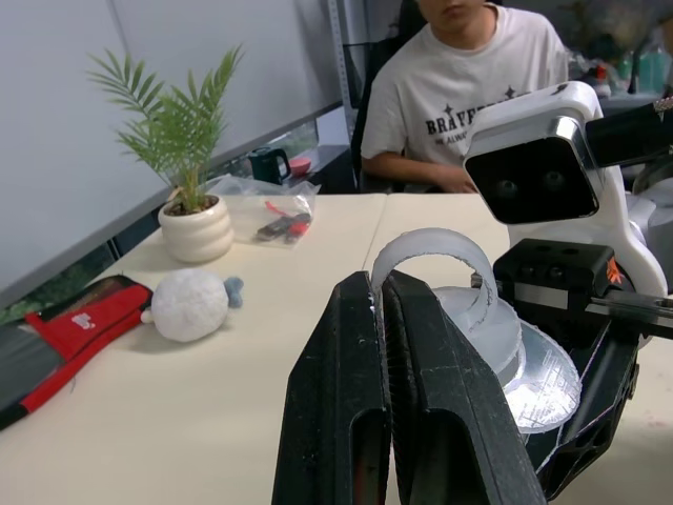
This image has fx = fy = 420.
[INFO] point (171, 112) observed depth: 52.0 cm
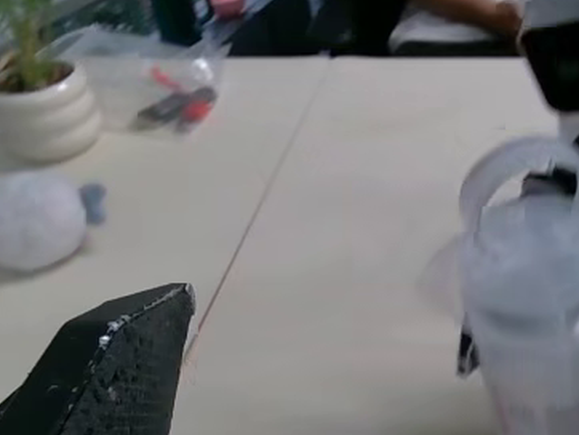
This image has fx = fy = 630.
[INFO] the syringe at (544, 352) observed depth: 14.4 cm
